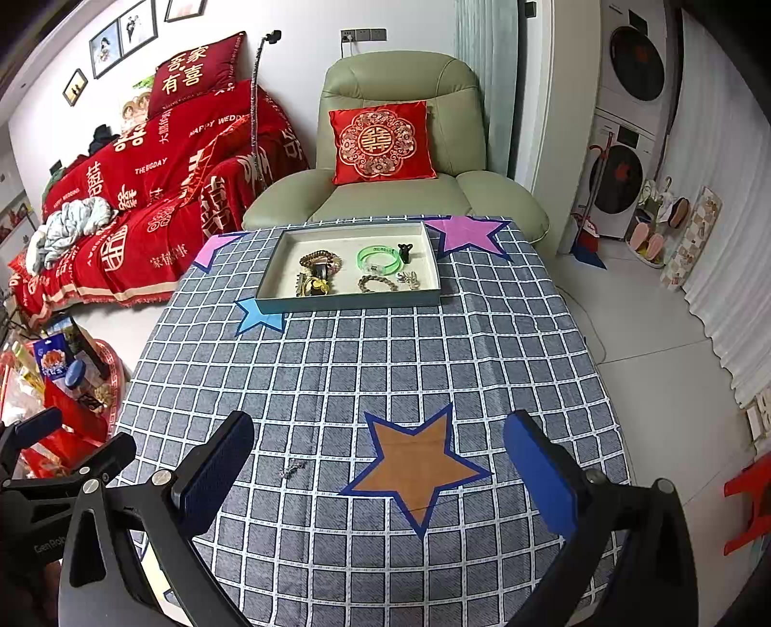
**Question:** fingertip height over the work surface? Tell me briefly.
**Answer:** The drop is 21.0 cm.

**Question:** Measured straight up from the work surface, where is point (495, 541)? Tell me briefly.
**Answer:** Its height is 0.0 cm.

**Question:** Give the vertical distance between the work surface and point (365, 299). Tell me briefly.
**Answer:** Its height is 2.0 cm.

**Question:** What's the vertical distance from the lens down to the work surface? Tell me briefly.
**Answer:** It's 33.2 cm up.

